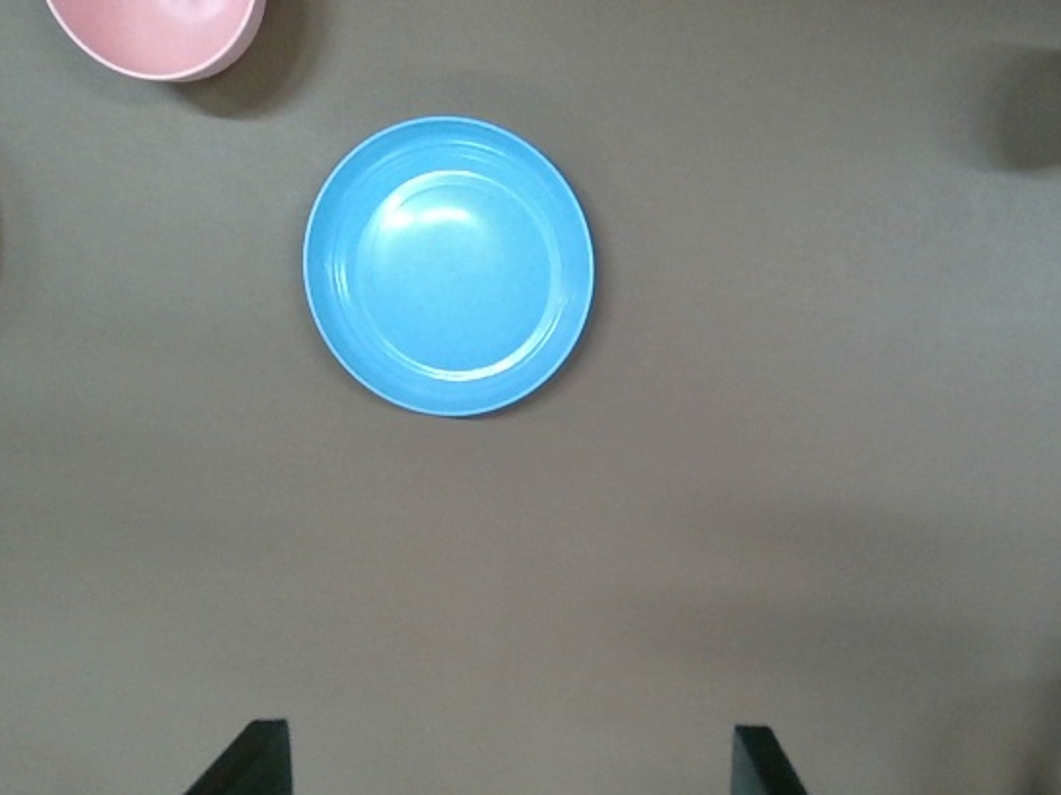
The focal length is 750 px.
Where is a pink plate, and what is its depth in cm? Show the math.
Pixel: (156, 39)
Opposite edges: (74, 40), (251, 40)
Apparent size = 251 - 74 = 177 px
Real size: about 10.6 cm
Distance = focal length * real size / apparent size = 750 * 10.6 / 177 = 44.9 cm
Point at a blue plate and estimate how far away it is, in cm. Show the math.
Pixel: (449, 251)
Opposite edges: (344, 161), (553, 370)
Apparent size = sqrt((553 - 344)^2 + (370 - 161)^2) = 296 px
Real size: about 20.0 cm
Distance = focal length * real size / apparent size = 750 * 20.0 / 296 = 50.7 cm
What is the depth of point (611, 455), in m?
0.564
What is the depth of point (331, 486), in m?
0.574
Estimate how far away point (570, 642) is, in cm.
59.8
